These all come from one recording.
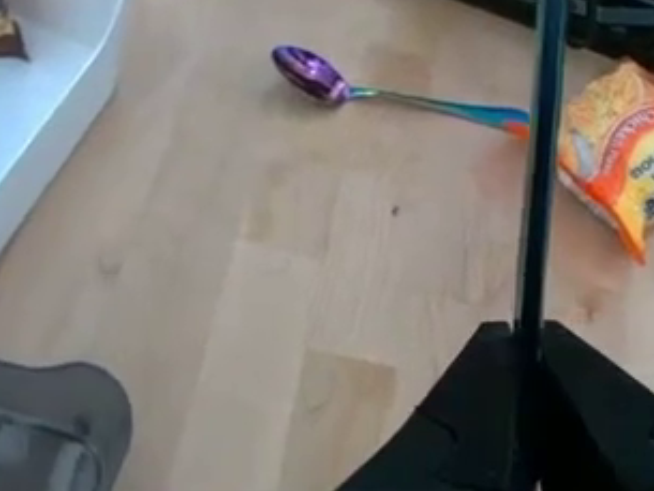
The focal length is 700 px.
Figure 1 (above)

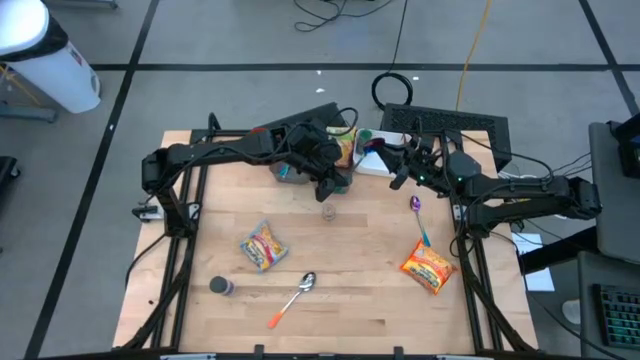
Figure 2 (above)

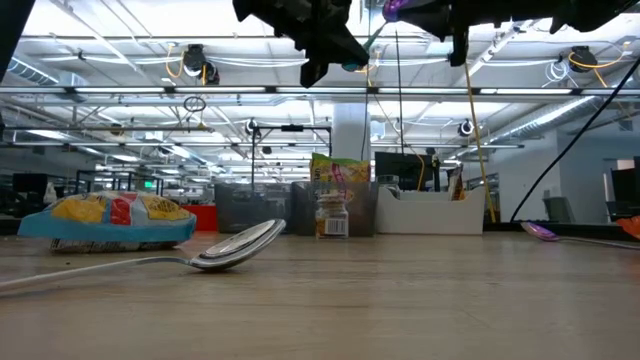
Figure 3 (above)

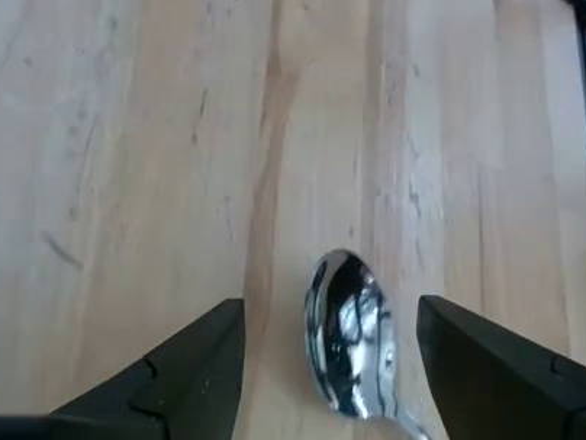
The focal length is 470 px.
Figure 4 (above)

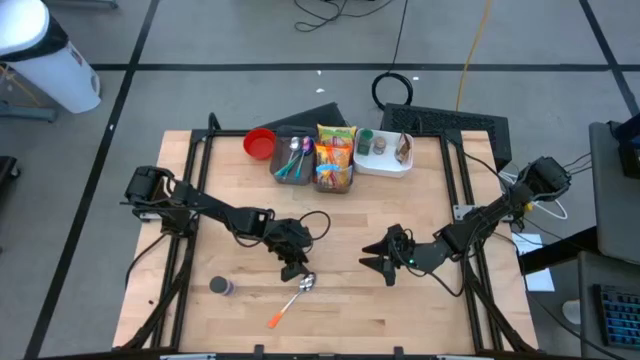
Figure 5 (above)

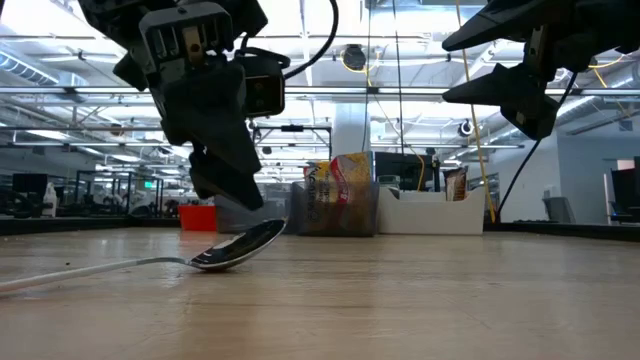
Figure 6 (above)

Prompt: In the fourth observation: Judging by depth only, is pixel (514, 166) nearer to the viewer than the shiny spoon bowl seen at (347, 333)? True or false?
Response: false

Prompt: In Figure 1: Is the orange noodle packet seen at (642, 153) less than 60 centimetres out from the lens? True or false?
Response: true

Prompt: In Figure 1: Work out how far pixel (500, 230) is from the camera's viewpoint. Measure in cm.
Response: 41.1 centimetres

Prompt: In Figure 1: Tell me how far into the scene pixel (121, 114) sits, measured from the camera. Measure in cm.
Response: 38.8 centimetres

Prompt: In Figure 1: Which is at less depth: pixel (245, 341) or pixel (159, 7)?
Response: pixel (245, 341)

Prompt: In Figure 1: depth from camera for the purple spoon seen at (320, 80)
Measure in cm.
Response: 40.9 centimetres

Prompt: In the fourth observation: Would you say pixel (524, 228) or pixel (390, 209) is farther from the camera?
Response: pixel (524, 228)

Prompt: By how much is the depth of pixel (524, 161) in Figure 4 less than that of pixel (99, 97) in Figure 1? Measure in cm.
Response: 11.0 centimetres

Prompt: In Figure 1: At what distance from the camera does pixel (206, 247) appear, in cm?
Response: 36.5 centimetres

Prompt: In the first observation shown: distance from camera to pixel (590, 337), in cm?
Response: 39.1 centimetres

